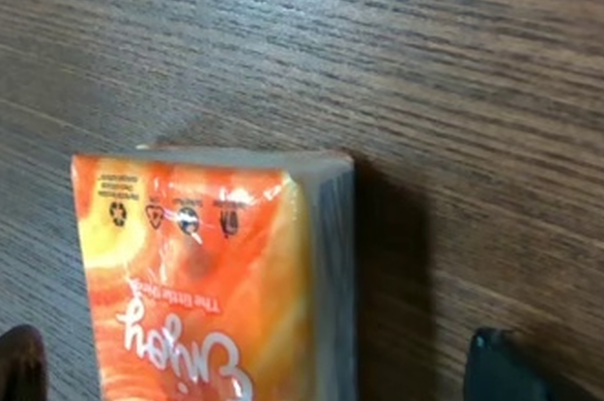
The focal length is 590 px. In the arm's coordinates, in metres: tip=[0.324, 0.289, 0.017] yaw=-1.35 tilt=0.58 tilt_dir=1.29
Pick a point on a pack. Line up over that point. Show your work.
Pack: pixel (216, 303)
Spot straight below the gripper: (253, 354)
Gap right in the picture ≈ -0.008 m
Gap up in the picture ≈ 0.007 m
Picture right, in the arm's axes = (cos(yaw), sin(yaw)) = (cos(-1.35), sin(-1.35)) = (0.219, -0.976)
Picture up, in the arm's axes = (-sin(yaw), cos(yaw)) = (0.976, 0.219)
Move = gap right * picture right + gap up * picture up = -0.008 * (0.219, -0.976) + 0.007 * (0.976, 0.219) = (0.005, 0.009) m
Goal = tip + move = (0.324, 0.289) + (0.005, 0.009) = (0.329, 0.298) m
Length of the move = sqrt(0.005^2 + 0.009^2) = 0.010 m
Lined up to begin with (within 0.02 m)? 0.010 < 0.02, so yes
